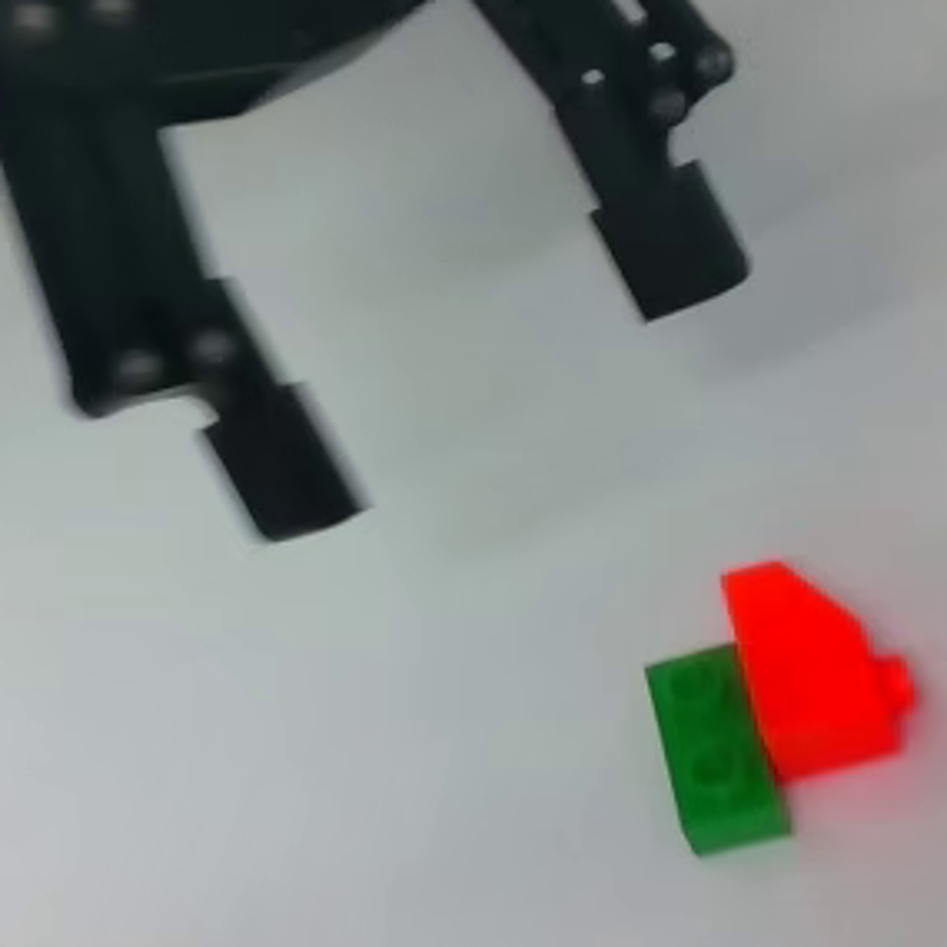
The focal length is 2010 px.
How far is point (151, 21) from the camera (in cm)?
24.3
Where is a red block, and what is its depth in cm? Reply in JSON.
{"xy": [832, 702], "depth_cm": 30.3}
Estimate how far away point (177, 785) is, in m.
0.358
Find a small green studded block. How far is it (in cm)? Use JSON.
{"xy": [729, 802], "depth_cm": 30.4}
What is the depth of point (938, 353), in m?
0.348
